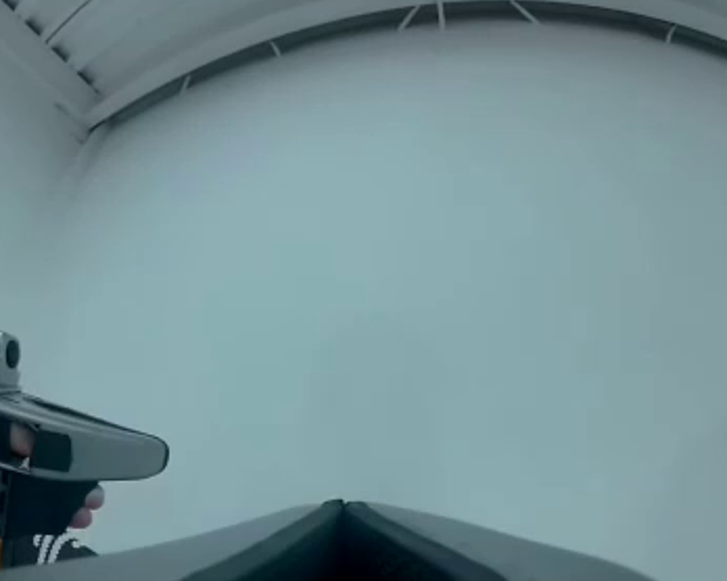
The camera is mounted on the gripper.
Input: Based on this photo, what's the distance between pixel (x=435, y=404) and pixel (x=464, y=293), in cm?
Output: 25.0cm
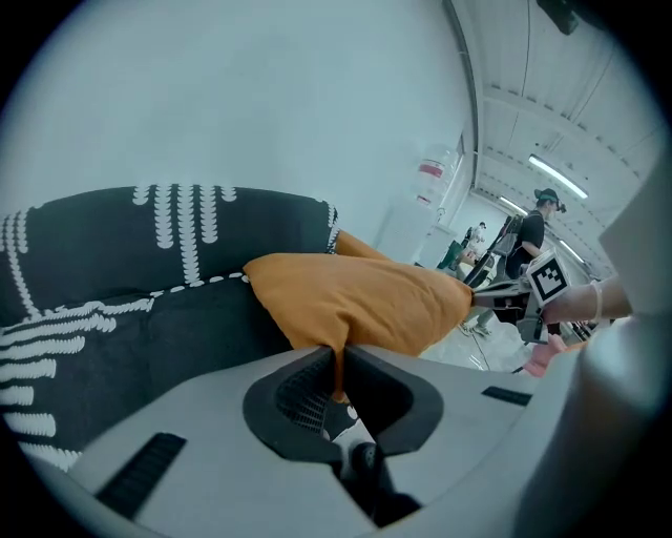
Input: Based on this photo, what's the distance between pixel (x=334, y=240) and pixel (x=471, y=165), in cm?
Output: 535.2cm
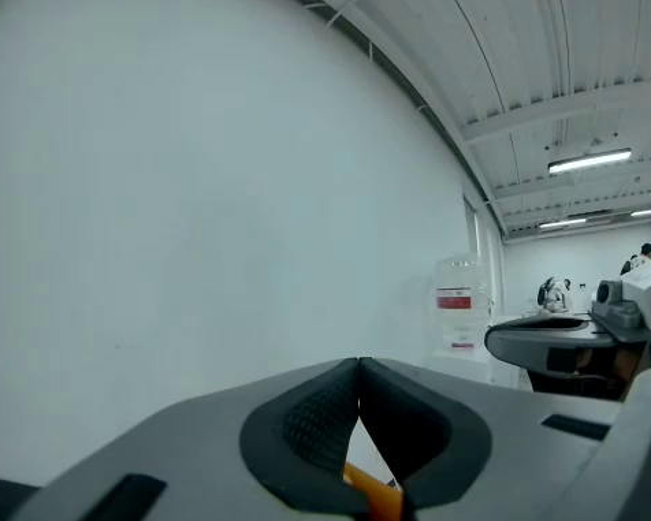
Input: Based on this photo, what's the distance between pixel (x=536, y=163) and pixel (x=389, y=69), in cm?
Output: 287.5cm
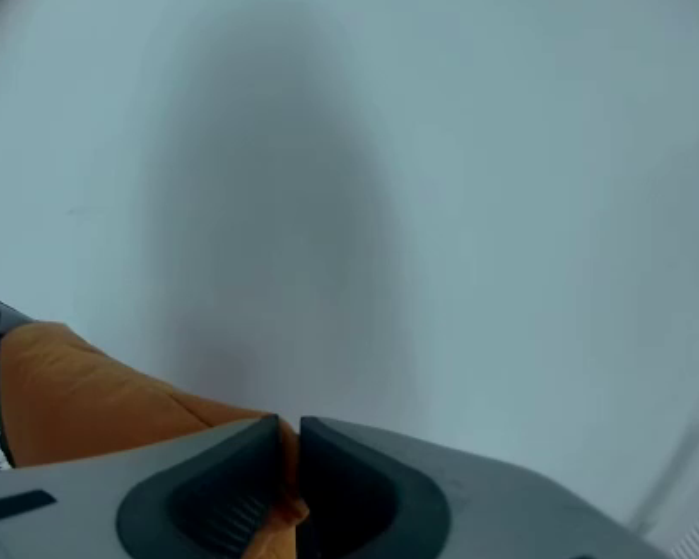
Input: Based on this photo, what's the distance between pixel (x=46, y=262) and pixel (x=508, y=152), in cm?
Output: 75.7cm
